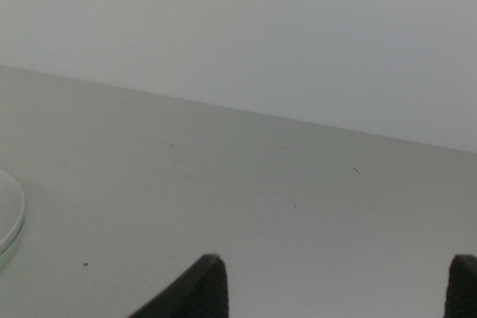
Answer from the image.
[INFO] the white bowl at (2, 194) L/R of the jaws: left
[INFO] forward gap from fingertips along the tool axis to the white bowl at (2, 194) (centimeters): 24.0
